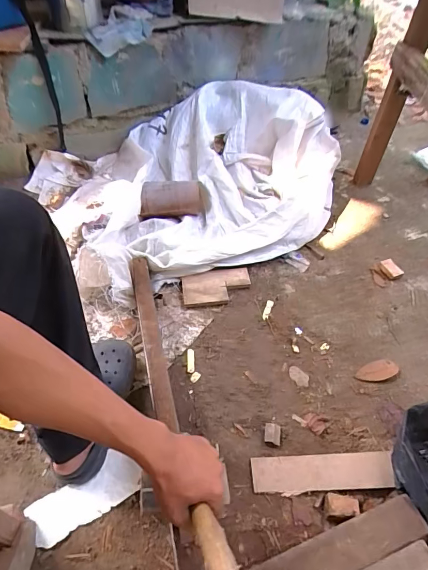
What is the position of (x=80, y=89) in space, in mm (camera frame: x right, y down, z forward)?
(-428, -629, 1203)

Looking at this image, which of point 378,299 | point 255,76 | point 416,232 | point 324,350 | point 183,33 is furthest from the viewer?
point 255,76

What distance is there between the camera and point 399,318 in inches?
36.30

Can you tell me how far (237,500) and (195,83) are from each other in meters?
1.445

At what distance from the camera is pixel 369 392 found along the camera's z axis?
0.796 meters

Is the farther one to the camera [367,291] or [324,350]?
[367,291]

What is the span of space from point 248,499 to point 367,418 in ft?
0.949

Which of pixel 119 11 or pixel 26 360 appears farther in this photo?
pixel 119 11

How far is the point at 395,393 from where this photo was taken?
2.621ft

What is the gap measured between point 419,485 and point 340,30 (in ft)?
5.332

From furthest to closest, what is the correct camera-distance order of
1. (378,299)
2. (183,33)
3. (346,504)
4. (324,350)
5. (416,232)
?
(183,33) > (416,232) > (378,299) > (324,350) > (346,504)

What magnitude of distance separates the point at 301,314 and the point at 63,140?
3.189 ft

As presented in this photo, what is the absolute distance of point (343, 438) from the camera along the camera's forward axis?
73.9 cm

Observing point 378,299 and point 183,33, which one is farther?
point 183,33

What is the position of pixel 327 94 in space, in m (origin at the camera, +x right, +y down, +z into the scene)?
(0.494, -0.831, 1.633)

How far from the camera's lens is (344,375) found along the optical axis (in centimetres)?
82.0

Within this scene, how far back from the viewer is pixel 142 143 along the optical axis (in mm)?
1306

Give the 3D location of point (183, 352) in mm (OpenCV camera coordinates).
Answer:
(-69, 155, 857)

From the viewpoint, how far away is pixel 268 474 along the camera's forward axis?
0.688 metres

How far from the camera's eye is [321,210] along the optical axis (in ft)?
3.729

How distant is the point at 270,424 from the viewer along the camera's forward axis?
74.9cm

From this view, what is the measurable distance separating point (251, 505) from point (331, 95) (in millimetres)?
1626

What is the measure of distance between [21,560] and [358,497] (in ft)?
1.841
